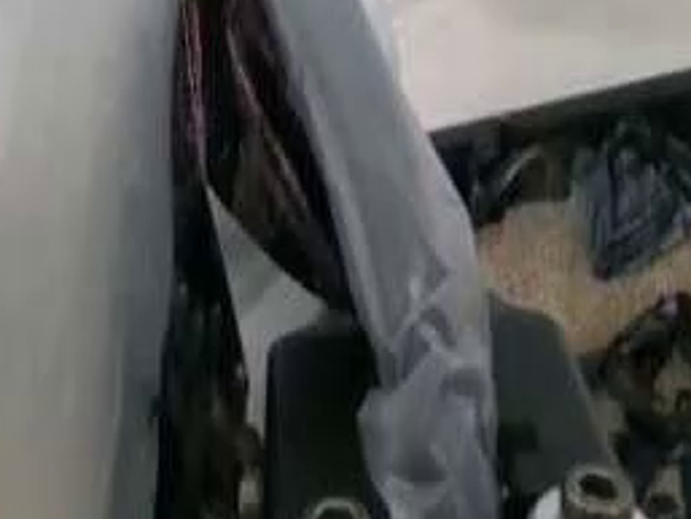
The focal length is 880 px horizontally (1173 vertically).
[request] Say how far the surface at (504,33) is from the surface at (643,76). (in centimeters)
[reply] 7.6 centimeters or so.
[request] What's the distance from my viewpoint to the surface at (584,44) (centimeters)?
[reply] About 45.2 centimeters from the camera.
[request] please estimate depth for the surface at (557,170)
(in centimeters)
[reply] 48.5 centimeters from the camera.
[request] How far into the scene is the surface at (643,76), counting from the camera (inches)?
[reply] Around 18.2 inches.
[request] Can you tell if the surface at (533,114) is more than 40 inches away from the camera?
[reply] no
